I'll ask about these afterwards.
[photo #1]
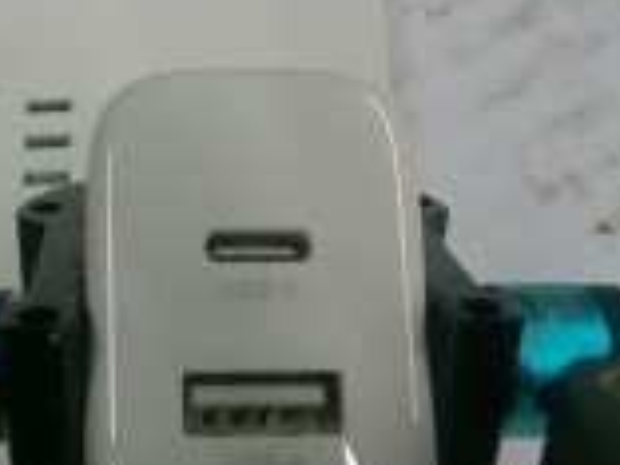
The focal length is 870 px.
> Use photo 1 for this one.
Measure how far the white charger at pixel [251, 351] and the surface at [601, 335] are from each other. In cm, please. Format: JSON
{"answer_cm": 3.6}
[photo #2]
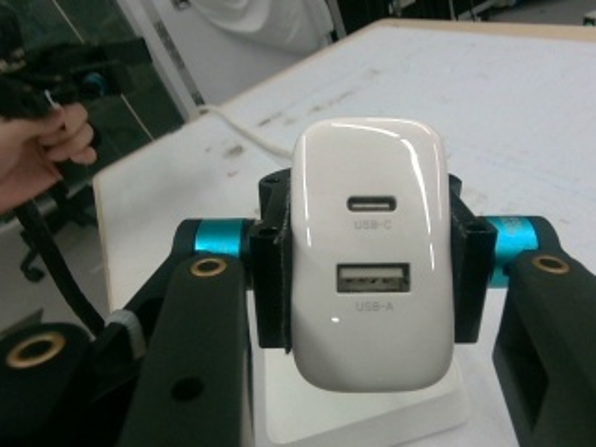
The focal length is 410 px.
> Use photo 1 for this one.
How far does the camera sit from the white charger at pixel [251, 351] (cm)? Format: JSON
{"answer_cm": 8.8}
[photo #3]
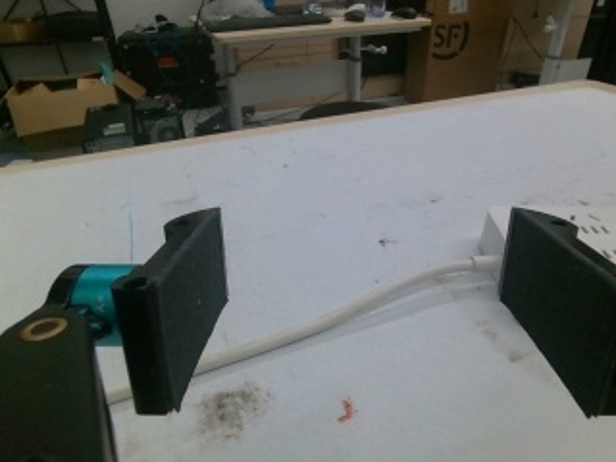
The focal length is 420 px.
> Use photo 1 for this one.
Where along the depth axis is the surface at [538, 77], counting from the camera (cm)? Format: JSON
{"answer_cm": 18.3}
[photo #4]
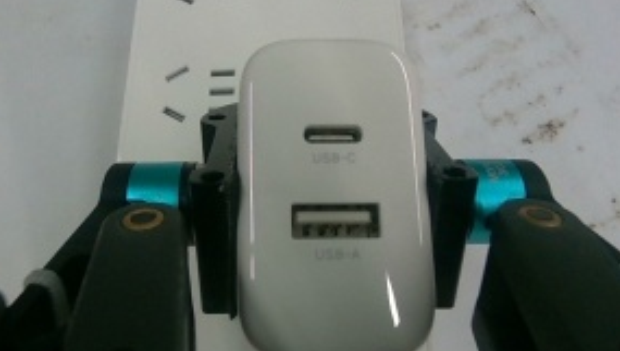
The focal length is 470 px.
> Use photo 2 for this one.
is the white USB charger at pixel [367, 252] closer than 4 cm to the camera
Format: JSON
{"answer": false}
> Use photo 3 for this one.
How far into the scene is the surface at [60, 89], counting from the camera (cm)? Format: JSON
{"answer_cm": 225.1}
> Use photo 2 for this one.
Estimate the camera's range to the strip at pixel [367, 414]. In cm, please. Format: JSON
{"answer_cm": 16.5}
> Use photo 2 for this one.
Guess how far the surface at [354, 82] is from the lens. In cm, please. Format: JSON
{"answer_cm": 51.7}
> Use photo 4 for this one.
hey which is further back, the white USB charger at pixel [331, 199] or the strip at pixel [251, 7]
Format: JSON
{"answer": "strip"}
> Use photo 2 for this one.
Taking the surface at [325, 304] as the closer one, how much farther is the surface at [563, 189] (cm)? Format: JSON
{"answer_cm": 16.4}
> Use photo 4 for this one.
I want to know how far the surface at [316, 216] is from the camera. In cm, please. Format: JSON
{"answer_cm": 8.7}
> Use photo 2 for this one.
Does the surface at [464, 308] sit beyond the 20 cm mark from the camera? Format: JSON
{"answer": false}
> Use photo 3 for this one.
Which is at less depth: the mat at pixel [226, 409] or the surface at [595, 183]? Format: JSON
{"answer": "mat at pixel [226, 409]"}
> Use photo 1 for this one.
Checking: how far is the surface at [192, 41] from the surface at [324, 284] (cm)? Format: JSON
{"answer_cm": 6.9}
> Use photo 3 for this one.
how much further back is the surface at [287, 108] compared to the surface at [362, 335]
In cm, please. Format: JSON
{"answer_cm": 217.6}
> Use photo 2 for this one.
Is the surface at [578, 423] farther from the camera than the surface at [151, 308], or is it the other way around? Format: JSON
{"answer": "surface at [151, 308]"}
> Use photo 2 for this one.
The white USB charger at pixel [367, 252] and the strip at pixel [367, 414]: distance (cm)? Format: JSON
{"answer_cm": 10.8}
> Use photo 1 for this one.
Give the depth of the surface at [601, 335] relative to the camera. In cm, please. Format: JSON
{"answer_cm": 9.4}
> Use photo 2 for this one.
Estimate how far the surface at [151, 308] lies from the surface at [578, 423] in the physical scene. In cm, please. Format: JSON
{"answer_cm": 7.0}
